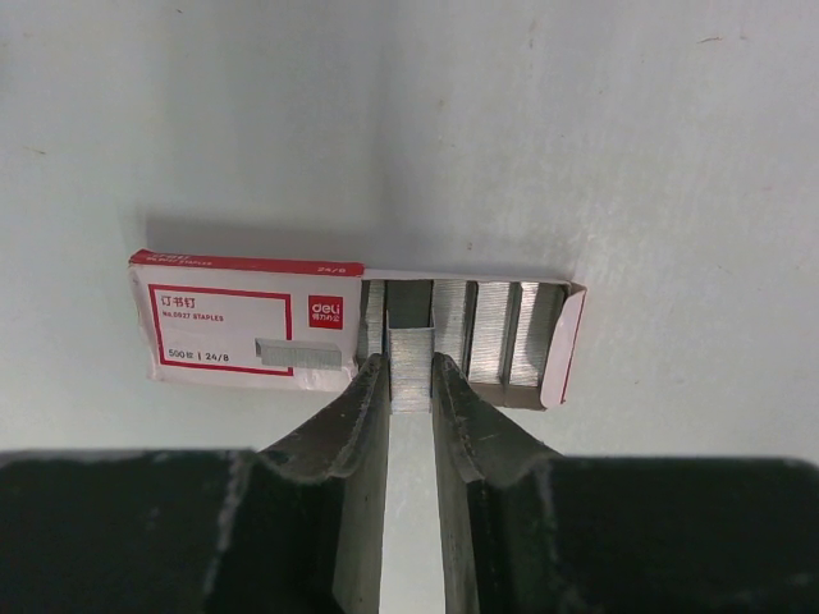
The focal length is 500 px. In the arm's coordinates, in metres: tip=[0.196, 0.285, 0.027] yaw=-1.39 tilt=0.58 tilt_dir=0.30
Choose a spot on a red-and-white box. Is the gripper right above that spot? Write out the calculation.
Red-and-white box: pixel (257, 322)
Where the gripper would land: (411, 366)
Gap right in the image ≈ -0.045 m
Gap up in the image ≈ 0.013 m
Image right, in the arm's axes = (cos(yaw), sin(yaw)) = (cos(-1.39), sin(-1.39)) = (0.180, -0.984)
Image up, in the arm's axes = (-sin(yaw), cos(yaw)) = (0.984, 0.180)
Move = gap right × image right + gap up × image up = -0.045 × (0.180, -0.984) + 0.013 × (0.984, 0.180) = (0.005, 0.047) m
New position = tip + move = (0.196, 0.285) + (0.005, 0.047) = (0.201, 0.332) m
Length of the move = √(0.005² + 0.047²) = 0.047 m
Lined up (within 0.02 m)? 0.047 ≥ 0.02, so no
